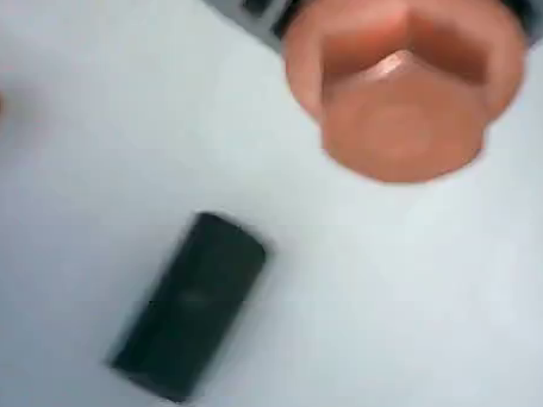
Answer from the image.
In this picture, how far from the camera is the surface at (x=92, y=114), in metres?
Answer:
Estimated at 0.271 metres.
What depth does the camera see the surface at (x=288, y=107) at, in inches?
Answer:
9.9 inches from the camera.
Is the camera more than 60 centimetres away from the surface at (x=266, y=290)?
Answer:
No.
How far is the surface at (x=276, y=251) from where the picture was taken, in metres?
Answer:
I'd say 0.262 metres.
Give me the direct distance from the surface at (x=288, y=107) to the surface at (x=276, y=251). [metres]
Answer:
My estimate is 0.069 metres.
